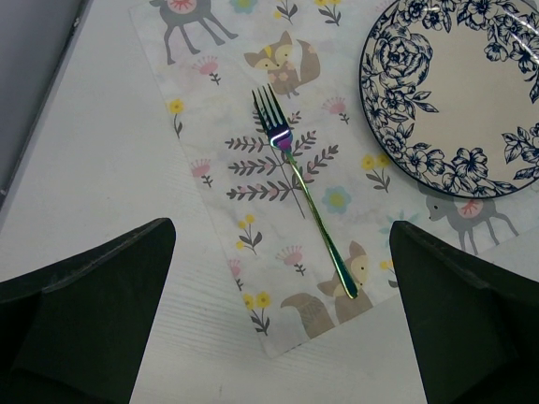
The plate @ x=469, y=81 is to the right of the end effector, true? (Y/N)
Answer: Y
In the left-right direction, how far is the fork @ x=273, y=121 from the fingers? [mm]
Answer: The lateral shift required before the jaws line up with the fork @ x=273, y=121 is 16 mm to the left.
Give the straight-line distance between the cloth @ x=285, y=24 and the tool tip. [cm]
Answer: The distance separating the cloth @ x=285, y=24 from the fingertips is 27.1 cm.
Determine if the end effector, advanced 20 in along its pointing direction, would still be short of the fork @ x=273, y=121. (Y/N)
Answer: N
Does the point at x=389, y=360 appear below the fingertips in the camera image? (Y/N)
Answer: Y.
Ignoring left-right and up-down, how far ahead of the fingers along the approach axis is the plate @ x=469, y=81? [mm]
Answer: The axial distance from the jaws to the plate @ x=469, y=81 is 227 mm.
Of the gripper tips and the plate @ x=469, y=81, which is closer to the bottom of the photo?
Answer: The gripper tips are nearer the bottom of the photo than the plate @ x=469, y=81.
